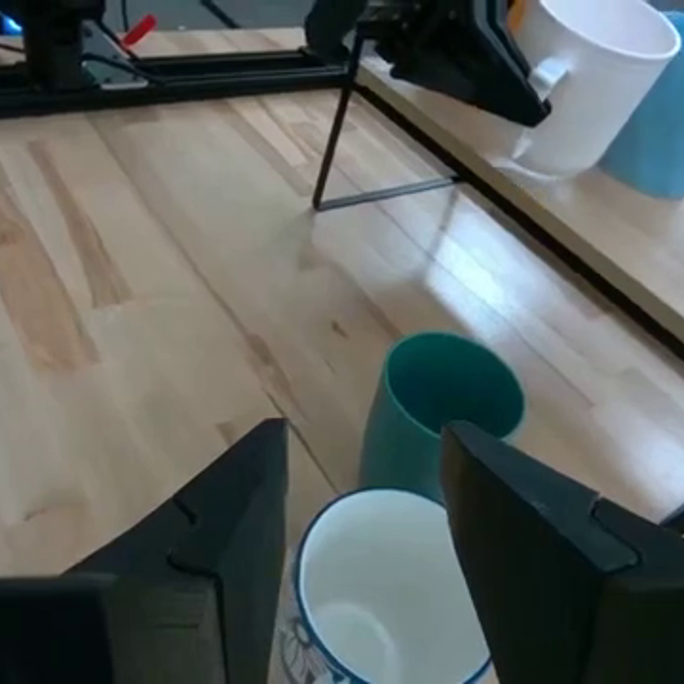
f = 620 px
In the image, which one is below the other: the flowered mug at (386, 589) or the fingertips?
The flowered mug at (386, 589).
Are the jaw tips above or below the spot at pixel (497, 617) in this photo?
Above.
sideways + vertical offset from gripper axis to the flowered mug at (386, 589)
1.5 centimetres right, 12.5 centimetres down.
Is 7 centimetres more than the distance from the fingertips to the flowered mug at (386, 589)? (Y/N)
N.
